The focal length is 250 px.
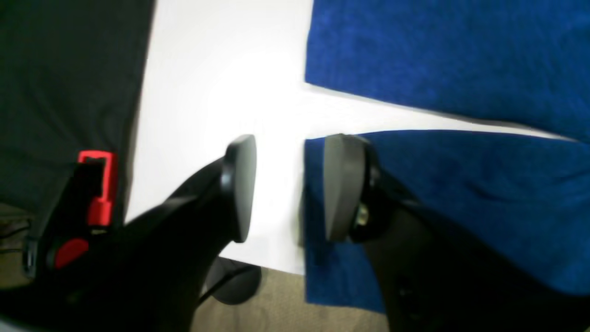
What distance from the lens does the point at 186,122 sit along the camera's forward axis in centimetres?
19.4

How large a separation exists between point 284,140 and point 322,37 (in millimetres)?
76

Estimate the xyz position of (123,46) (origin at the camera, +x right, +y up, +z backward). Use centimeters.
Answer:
(-15.7, 10.9, -22.0)

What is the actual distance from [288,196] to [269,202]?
16 mm

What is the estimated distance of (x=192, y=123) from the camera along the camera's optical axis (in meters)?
0.192

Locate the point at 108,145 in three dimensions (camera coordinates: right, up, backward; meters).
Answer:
(-0.164, 0.020, -0.212)

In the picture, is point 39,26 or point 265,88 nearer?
point 265,88

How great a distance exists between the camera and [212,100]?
18.8 cm

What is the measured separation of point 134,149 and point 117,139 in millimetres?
19

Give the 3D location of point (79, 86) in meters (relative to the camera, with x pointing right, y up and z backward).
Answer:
(-0.203, 0.076, -0.228)

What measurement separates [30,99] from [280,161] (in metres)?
0.273

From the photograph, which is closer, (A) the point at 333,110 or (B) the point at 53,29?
(A) the point at 333,110

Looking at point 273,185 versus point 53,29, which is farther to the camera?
point 53,29

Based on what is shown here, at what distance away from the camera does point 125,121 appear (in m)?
0.211

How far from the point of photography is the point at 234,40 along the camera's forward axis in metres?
0.187

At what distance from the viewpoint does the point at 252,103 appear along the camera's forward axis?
0.592 ft

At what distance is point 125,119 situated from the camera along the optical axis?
21.1cm

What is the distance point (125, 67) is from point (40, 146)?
0.390ft

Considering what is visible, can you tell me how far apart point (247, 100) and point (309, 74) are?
0.157 feet

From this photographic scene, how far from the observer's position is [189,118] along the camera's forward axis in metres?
0.193

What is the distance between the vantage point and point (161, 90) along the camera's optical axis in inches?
8.03
